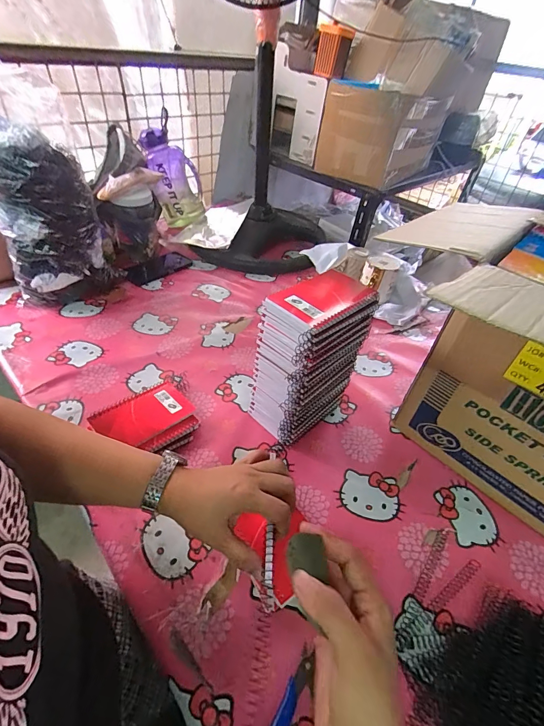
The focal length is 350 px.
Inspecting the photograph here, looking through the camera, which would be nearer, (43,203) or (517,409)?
(517,409)

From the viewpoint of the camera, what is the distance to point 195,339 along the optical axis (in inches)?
27.57

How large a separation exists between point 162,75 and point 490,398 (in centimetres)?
109.0

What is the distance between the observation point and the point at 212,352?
0.681 meters

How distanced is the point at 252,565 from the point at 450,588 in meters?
0.252

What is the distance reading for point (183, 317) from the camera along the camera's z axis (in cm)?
73.7

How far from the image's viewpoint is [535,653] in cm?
34.8

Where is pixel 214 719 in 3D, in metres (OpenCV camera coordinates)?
(-0.051, 0.318, 0.316)

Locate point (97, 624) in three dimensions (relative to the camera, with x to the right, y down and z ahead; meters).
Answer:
(-0.231, 0.347, 0.470)

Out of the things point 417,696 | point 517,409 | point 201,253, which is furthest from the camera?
point 201,253

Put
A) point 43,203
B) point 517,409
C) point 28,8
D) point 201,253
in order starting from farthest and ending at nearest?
1. point 28,8
2. point 201,253
3. point 43,203
4. point 517,409

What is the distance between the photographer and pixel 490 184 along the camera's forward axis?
1634 millimetres

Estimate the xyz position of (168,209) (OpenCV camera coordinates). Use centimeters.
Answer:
(-29.5, -43.5, 100.5)

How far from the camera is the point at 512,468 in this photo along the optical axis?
453mm

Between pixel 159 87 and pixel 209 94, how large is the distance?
147 mm

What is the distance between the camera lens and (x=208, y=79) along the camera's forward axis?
1003 millimetres

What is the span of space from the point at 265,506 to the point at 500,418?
1.022 feet

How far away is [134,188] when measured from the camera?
2.678ft

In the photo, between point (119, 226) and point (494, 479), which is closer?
point (494, 479)

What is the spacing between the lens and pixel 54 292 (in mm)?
702

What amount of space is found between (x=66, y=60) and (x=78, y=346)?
63.4 centimetres

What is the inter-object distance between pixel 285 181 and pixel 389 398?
108.1 centimetres

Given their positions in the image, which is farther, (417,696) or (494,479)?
(494,479)
